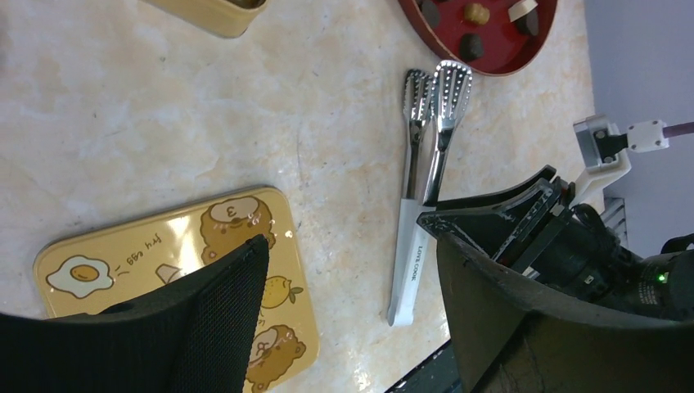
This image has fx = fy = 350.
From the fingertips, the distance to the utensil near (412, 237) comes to ten inches.
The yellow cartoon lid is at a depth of ten inches.
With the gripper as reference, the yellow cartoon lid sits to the left.
